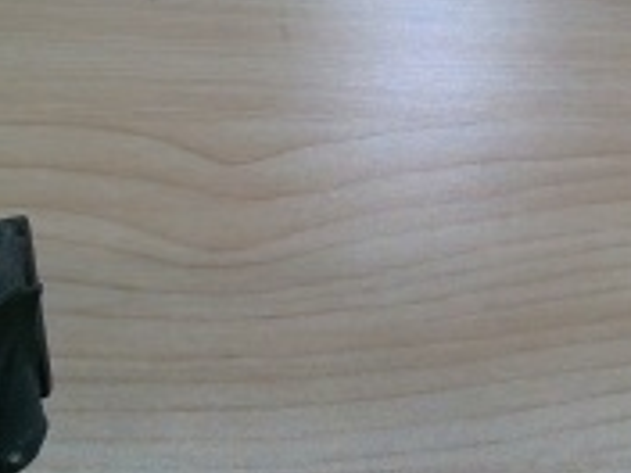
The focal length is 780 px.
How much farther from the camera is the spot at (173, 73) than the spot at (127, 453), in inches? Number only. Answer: 2.5
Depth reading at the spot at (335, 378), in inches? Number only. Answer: 5.2
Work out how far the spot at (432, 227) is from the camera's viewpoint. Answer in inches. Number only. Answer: 6.1
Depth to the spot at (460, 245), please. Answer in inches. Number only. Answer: 6.0
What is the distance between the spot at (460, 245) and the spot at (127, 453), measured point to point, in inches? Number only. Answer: 2.9
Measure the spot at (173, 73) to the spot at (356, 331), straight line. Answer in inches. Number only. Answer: 3.2
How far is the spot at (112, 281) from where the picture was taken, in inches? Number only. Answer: 5.5
